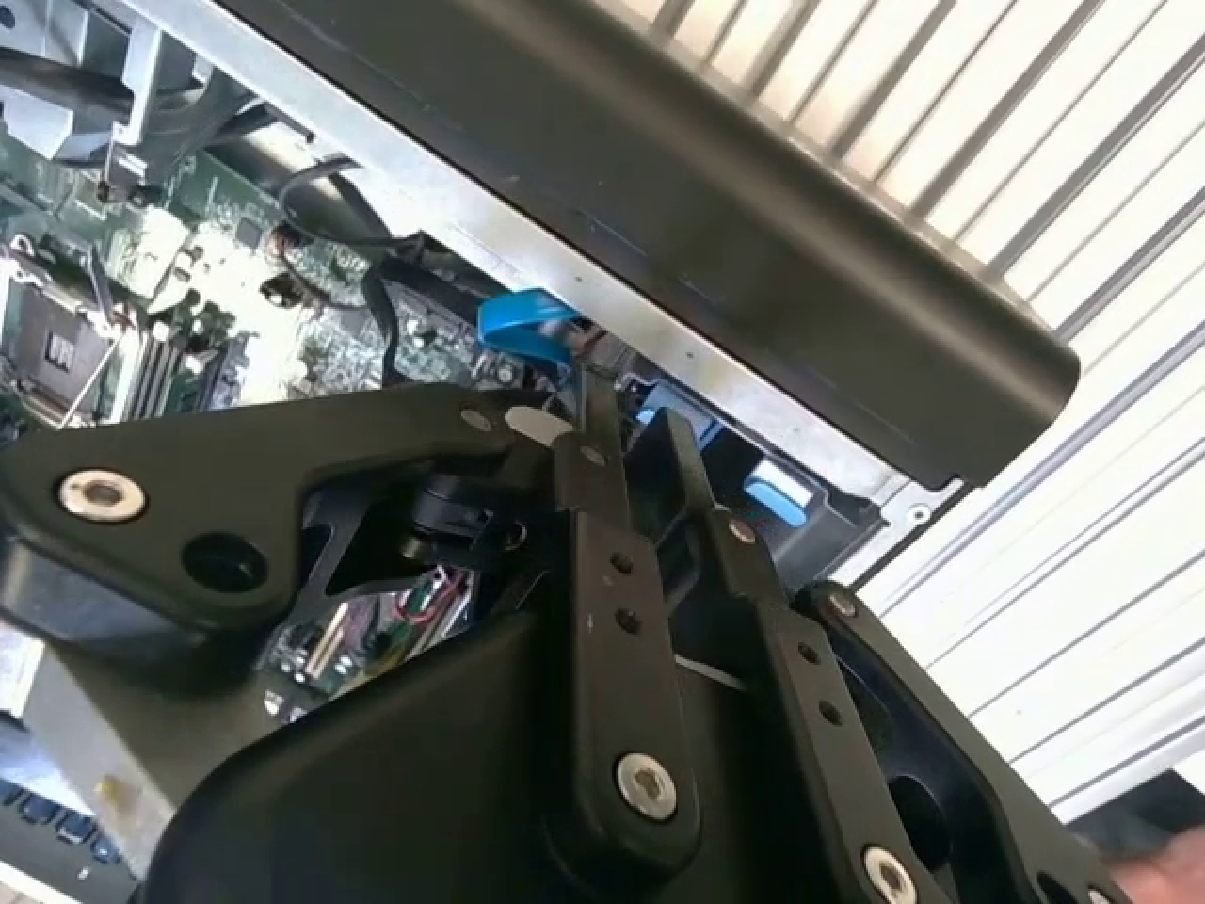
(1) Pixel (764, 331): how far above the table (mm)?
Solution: Approximately 160 millimeters
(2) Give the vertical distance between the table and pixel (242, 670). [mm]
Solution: Approximately 263 millimeters
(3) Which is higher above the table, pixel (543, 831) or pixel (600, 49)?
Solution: Pixel (543, 831)
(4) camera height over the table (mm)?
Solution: Approximately 307 millimeters
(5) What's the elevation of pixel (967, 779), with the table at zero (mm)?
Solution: Approximately 242 millimeters
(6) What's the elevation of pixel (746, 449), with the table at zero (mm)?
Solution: Approximately 142 millimeters
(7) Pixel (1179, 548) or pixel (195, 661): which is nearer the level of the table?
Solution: Pixel (1179, 548)
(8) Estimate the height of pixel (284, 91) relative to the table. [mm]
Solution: Approximately 154 millimeters
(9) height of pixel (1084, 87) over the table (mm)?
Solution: Approximately 0 millimeters
